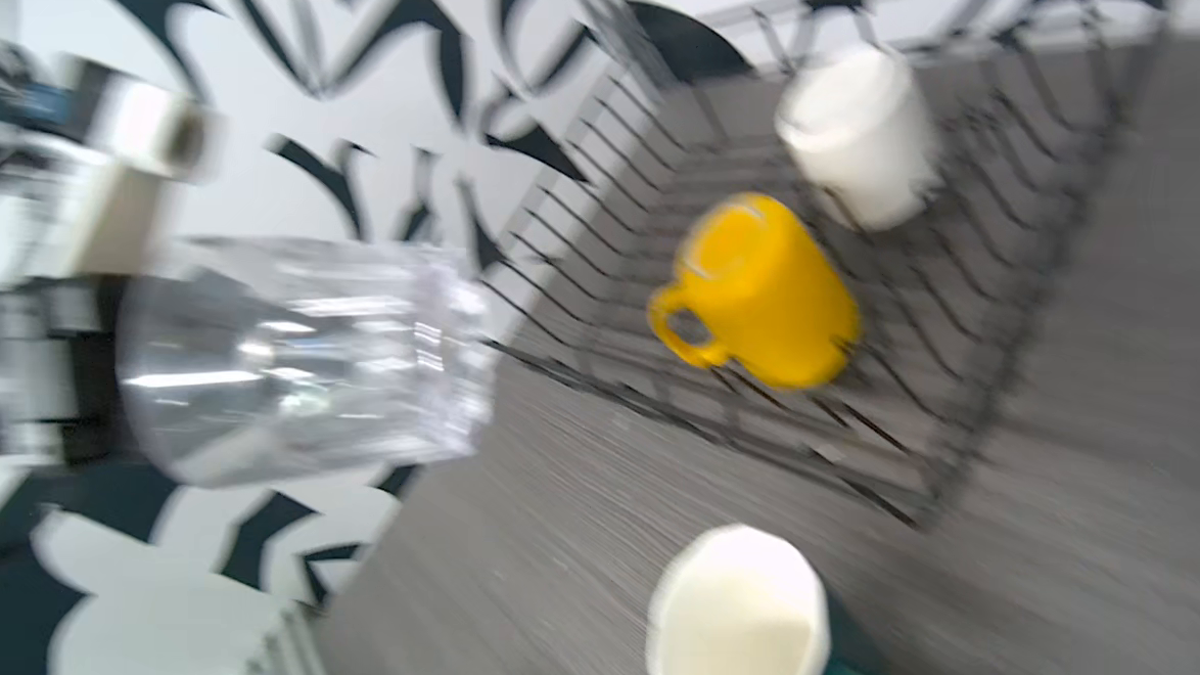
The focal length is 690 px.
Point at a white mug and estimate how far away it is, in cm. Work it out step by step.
Pixel: (854, 121)
Edge pixels: (827, 62), (898, 224)
Size in pixels = √((898 - 827)² + (224 - 62)²) = 177 px
Actual size ≈ 11.2 cm
Depth = focal length · actual size / size in pixels = 690 · 11.2 / 177 = 43.7 cm
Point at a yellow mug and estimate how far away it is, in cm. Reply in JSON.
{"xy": [758, 283], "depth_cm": 39.1}
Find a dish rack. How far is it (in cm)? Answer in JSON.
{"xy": [949, 279], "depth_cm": 45.1}
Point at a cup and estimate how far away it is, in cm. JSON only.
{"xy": [765, 663], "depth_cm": 32.2}
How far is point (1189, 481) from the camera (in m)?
0.32
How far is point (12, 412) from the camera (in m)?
0.24
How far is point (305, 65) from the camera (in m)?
0.65
